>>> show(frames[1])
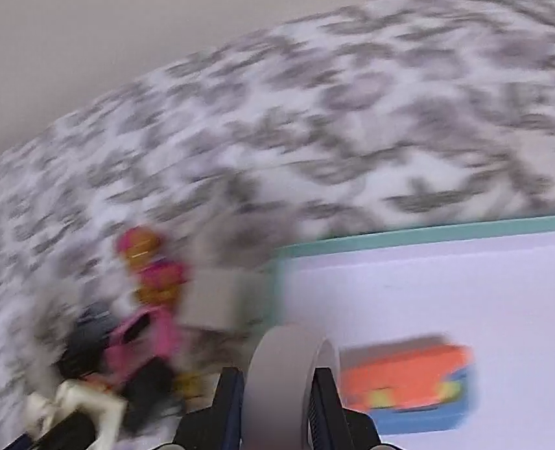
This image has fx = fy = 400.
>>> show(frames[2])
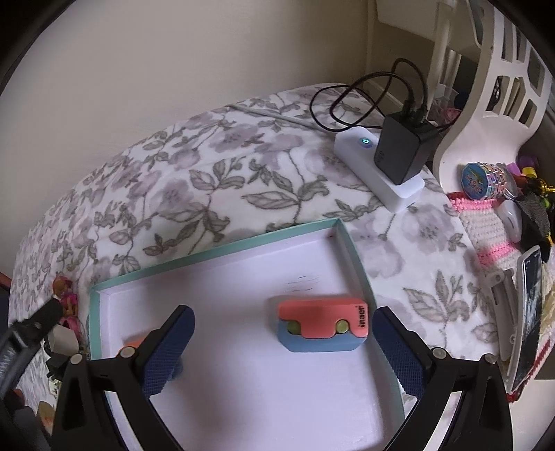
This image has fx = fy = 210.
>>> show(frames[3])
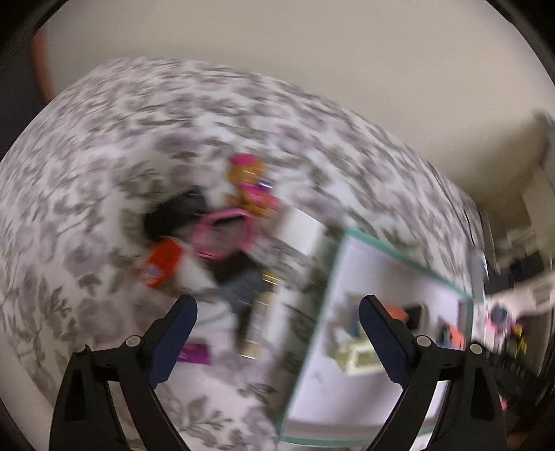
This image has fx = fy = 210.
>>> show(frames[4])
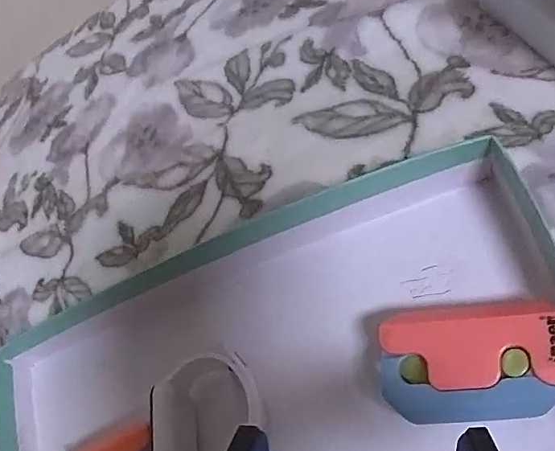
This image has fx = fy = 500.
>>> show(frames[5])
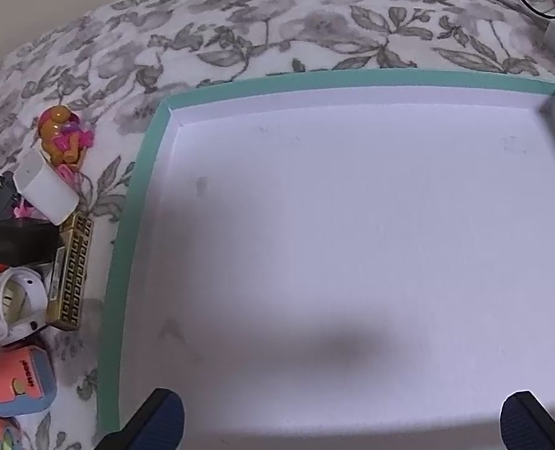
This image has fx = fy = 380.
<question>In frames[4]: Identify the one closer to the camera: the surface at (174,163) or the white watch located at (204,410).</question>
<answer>white watch located at (204,410)</answer>
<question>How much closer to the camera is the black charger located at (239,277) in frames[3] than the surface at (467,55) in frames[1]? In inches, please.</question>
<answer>5.8</answer>
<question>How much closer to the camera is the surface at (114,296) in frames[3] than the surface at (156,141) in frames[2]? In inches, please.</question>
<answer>6.3</answer>
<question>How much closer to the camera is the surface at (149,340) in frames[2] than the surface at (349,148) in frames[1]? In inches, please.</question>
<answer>9.4</answer>
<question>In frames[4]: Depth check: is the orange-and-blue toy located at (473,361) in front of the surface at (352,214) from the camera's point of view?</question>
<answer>Yes.</answer>
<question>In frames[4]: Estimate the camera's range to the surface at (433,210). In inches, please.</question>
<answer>8.4</answer>
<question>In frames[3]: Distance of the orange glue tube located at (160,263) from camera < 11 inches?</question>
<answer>Yes.</answer>
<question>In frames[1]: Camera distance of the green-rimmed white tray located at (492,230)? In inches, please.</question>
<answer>8.2</answer>
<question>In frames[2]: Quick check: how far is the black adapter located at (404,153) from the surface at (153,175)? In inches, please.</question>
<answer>13.2</answer>
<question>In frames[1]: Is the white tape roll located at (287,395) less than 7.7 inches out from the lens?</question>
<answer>Yes.</answer>
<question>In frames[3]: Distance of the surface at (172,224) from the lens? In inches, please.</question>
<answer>7.7</answer>
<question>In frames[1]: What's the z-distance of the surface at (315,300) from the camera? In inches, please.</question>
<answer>10.1</answer>
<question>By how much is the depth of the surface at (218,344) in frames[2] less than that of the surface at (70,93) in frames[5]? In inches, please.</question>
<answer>7.5</answer>
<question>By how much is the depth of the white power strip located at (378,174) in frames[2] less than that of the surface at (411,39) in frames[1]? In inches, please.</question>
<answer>5.8</answer>
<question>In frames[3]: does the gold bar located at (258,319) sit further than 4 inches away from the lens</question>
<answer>Yes.</answer>
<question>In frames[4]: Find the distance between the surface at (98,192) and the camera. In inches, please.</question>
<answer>12.3</answer>
